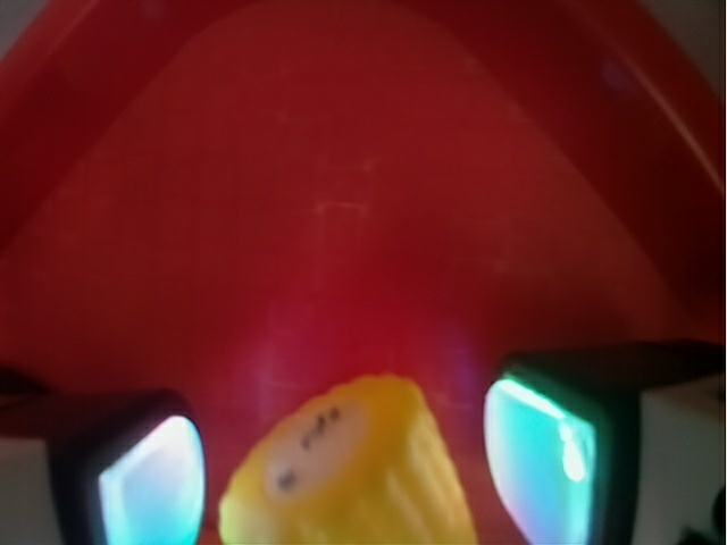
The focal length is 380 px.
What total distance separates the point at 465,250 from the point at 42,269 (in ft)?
0.318

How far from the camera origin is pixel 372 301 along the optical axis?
0.082m

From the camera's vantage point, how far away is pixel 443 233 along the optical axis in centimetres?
8.0

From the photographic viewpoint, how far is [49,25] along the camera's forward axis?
66mm

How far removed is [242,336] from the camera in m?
0.085

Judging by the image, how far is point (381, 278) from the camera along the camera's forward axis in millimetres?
82

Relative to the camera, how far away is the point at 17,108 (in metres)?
0.070

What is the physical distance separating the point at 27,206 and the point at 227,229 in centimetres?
4.7

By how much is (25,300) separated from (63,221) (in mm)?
21

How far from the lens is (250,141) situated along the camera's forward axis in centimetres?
8.1

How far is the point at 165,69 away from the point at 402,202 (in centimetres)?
5.9

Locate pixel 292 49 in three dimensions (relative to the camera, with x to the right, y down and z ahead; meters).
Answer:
(-0.011, -0.048, 0.077)

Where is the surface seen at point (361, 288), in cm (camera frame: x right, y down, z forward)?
(0.4, 0.2, 8.2)

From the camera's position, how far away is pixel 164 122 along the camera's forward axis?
0.080m

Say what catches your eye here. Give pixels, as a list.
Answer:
- toy corn cob (351, 466)
